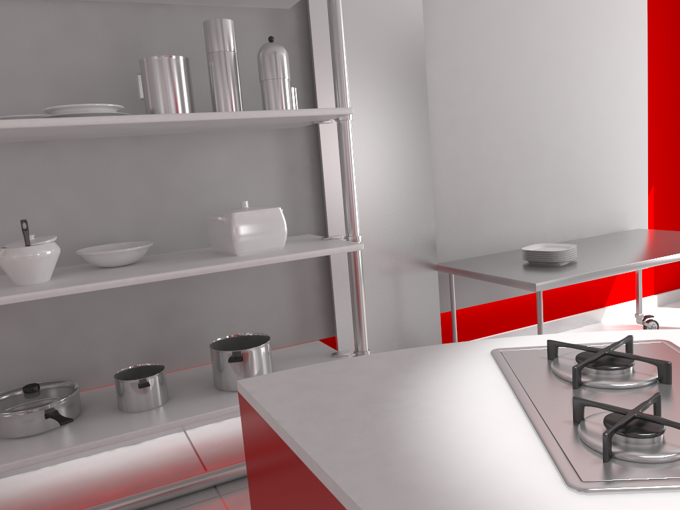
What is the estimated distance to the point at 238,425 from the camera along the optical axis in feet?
9.52

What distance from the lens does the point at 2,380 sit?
2277 millimetres

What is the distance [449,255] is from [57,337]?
1918 millimetres

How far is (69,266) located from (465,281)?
197cm

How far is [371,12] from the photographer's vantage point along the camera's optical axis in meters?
2.73

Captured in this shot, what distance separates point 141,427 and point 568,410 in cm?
158

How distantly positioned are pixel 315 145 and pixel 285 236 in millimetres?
645

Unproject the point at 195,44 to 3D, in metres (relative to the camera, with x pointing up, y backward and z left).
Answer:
(0.88, -2.47, 0.60)

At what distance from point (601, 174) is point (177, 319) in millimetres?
2635

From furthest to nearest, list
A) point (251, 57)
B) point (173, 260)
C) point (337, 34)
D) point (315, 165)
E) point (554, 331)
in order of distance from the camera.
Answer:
point (554, 331)
point (315, 165)
point (251, 57)
point (337, 34)
point (173, 260)

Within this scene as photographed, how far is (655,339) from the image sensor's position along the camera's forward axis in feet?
3.37

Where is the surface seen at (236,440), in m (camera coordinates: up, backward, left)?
(-0.86, -2.74, 0.48)

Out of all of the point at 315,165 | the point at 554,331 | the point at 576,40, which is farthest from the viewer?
the point at 554,331

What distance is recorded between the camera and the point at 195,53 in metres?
2.47

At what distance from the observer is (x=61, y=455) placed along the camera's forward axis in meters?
1.85

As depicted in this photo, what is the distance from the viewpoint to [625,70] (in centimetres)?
358

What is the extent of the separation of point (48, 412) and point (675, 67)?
14.6 feet

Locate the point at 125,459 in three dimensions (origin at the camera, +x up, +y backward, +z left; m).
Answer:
(-0.92, -2.65, 0.97)

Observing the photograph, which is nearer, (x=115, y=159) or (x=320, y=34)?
(x=115, y=159)

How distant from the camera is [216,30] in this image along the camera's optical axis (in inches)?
80.6

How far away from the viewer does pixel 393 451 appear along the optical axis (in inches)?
27.8

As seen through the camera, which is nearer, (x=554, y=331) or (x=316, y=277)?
(x=316, y=277)

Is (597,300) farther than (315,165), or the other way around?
(597,300)
